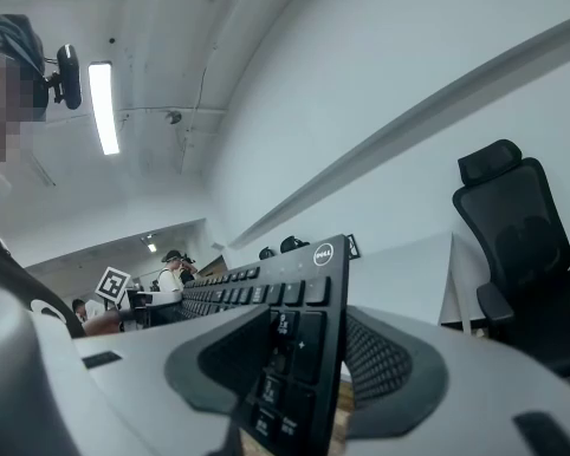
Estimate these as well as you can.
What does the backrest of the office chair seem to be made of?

Black mesh fabric

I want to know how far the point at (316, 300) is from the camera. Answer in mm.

Depth: 102 mm.

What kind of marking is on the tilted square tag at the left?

A black-and-white blocky pattern

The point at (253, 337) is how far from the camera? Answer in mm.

It's roughly 97 mm from the lens.

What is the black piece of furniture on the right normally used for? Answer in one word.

Sitting

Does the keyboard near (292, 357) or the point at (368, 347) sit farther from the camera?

I'd go with the keyboard near (292, 357).

